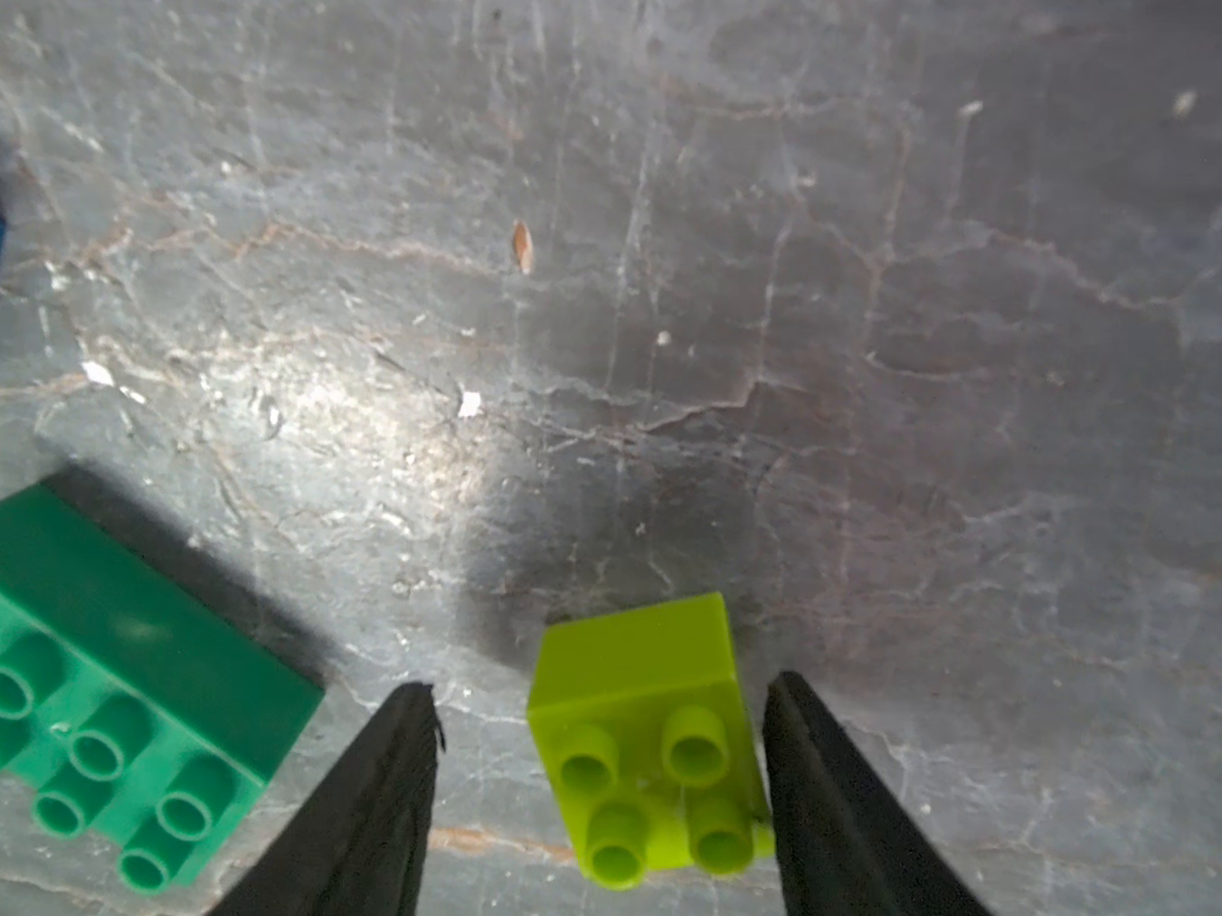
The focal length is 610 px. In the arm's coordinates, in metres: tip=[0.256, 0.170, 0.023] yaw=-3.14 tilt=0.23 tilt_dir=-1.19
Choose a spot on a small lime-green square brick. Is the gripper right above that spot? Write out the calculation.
Small lime-green square brick: at (641, 707)
Where the gripper would land: (597, 734)
Offset right in the image ≈ 0.007 m
Offset up in the image ≈ 0.012 m
Image right, in the arm's axes = (cos(yaw), sin(yaw)) = (cos(-3.14), sin(-3.14)) = (-1.000, -0.002)
Image up, in the arm's axes = (-sin(yaw), cos(yaw)) = (0.002, -1.000)
Move = offset right × image right + offset up × image up = 0.007 × (-1.000, -0.002) + 0.012 × (0.002, -1.000) = (-0.007, -0.012) m
New position = tip + move = (0.256, 0.170) + (-0.007, -0.012) = (0.249, 0.158) m
Distance to move = √((-0.007)² + (-0.012)²) = 0.014 m
Lined up (within 0.02 m)? 0.014 < 0.02, so yes
